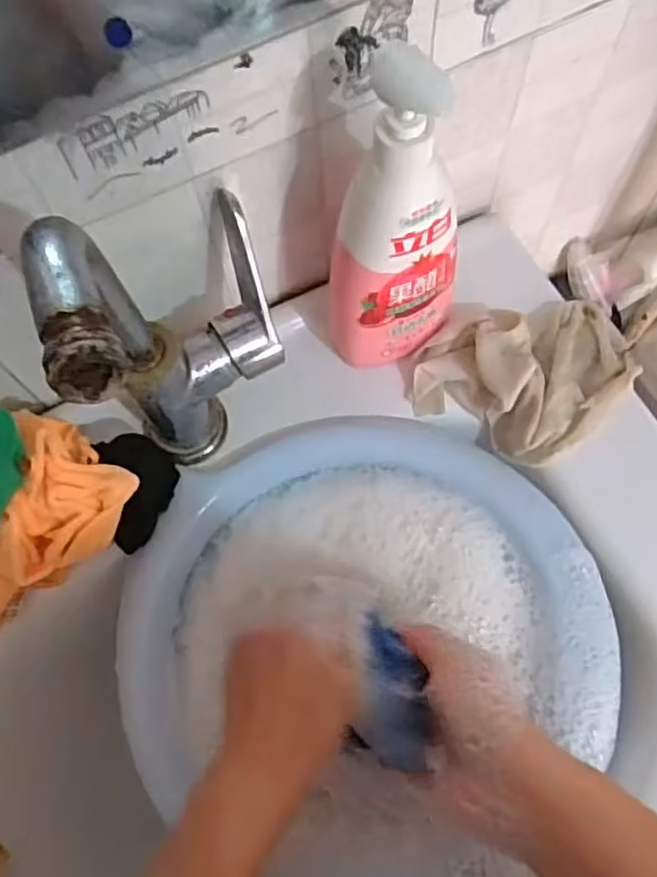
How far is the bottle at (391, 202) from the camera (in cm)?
39.9
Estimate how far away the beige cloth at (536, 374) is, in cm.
48.2
